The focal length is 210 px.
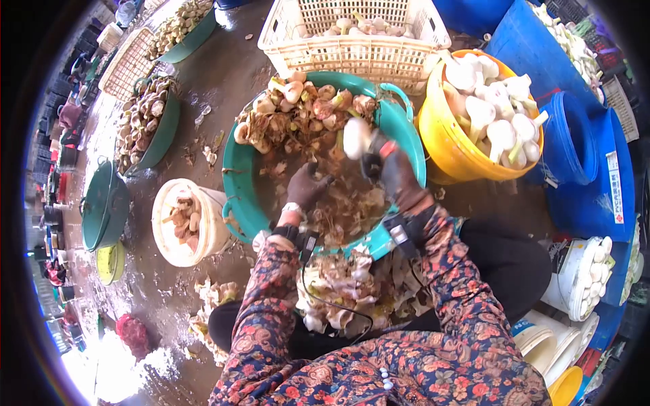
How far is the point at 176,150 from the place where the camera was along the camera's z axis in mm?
721

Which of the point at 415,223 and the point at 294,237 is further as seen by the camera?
the point at 294,237

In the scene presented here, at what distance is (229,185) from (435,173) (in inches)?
24.36

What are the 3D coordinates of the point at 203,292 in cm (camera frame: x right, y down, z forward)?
(-56.2, 35.2, 65.3)

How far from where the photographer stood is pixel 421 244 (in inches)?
11.61

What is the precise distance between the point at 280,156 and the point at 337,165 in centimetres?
17.7

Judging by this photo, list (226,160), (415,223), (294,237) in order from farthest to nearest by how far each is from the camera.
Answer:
1. (226,160)
2. (294,237)
3. (415,223)

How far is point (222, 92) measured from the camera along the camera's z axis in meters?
0.70

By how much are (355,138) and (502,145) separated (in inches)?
10.83

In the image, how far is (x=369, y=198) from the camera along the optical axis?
591mm

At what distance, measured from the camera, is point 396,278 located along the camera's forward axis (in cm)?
57.7

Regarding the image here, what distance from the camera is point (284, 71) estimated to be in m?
0.51

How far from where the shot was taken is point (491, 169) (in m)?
0.31

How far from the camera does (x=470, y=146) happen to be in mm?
310

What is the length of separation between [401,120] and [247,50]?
79.5 centimetres

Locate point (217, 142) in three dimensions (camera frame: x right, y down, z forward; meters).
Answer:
(-0.501, -0.254, 0.700)

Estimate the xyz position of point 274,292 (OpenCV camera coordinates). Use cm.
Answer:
(-11.6, 14.8, 32.4)

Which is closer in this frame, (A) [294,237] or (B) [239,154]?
(A) [294,237]

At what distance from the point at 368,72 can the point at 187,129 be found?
2.636 feet

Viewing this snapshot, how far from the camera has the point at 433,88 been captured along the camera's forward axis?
1.093ft

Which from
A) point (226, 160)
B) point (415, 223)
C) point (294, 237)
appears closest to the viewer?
point (415, 223)

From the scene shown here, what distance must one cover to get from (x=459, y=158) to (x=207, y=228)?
2.008 ft
